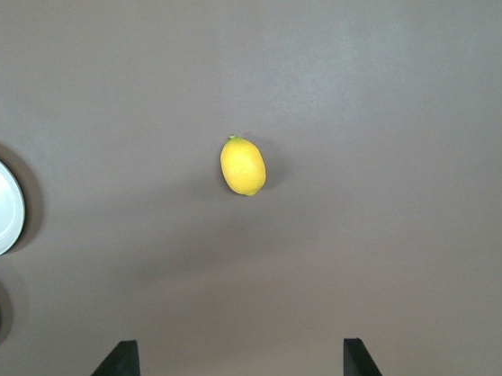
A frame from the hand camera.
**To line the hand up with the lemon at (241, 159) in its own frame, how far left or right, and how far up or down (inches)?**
left: 0.7 in, up: 4.0 in

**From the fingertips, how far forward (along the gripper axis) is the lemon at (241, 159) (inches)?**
13.4 in

